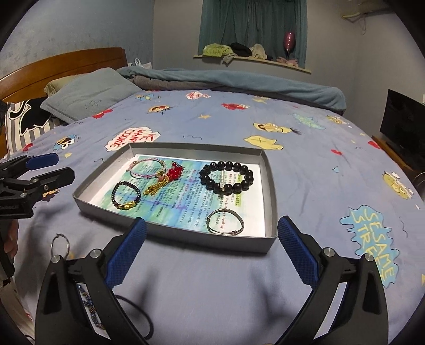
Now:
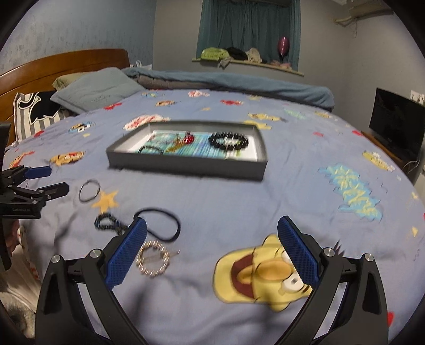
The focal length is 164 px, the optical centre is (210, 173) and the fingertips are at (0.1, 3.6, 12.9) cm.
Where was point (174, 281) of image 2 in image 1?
out of view
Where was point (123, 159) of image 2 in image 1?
[92, 210]
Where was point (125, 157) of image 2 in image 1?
[93, 209]
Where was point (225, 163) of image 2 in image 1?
[218, 239]
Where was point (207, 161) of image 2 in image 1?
[194, 235]
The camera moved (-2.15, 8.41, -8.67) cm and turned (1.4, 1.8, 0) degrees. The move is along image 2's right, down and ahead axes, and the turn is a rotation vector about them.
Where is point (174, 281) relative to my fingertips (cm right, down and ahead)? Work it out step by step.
Match in image 1: out of view, so can't triangulate
Estimated depth ≈ 13.3 cm
Right of the camera ≈ -3.6 cm
Down from the camera ≈ 10.7 cm
Offset = (right, down, depth) - fingertips = (-3.6, 10.7, 13.3) - (0.1, 3.6, 12.9) = (-3.7, 7.1, 0.4) cm
Between the fingers? no
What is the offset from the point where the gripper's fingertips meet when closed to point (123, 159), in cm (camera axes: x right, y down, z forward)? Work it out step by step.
Match in image 1: (92, 210)
Lens distortion: too large to triangulate
Estimated depth ≈ 26.8 cm
Right of the camera ≈ -15.8 cm
Down from the camera ≈ -2.7 cm
Offset = (right, down, depth) - fingertips = (-15.8, -2.7, 26.8) - (0.1, 3.6, 12.9) = (-15.9, -6.3, 13.9) cm
Between the fingers? no
